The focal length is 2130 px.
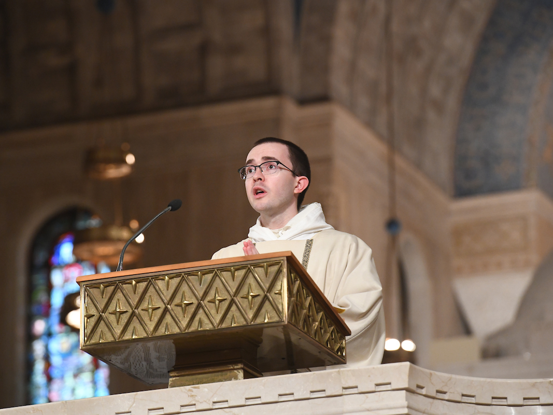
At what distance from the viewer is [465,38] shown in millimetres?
31443

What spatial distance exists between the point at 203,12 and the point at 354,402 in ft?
68.9

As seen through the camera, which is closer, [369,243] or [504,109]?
[369,243]

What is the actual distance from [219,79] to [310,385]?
2063cm

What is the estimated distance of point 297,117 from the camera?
24891 millimetres

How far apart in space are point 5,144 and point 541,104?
9232mm

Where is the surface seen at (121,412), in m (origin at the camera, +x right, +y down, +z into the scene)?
(-0.36, 0.47, 4.93)

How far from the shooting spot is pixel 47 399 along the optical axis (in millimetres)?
25213

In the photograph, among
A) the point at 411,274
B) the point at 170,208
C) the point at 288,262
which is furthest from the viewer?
the point at 411,274

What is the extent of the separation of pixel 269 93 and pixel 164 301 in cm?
1958

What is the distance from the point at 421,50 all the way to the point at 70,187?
598 centimetres

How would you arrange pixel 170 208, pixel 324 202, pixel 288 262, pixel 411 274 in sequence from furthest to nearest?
pixel 411 274 > pixel 324 202 > pixel 170 208 > pixel 288 262

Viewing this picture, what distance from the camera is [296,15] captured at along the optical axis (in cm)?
2503

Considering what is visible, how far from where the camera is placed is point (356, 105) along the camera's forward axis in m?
26.7

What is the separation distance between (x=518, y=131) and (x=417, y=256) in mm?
3385

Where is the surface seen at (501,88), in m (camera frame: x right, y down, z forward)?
(3.38, -1.78, 32.07)

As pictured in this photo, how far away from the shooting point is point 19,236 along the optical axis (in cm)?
2631

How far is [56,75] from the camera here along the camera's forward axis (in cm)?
2688

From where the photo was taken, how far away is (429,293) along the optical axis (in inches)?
1193

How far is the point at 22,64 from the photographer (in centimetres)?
2718

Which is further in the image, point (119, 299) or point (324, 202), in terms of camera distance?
point (324, 202)

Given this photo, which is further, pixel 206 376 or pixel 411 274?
pixel 411 274

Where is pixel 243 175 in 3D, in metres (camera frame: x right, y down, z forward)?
(-0.10, -0.10, 6.62)
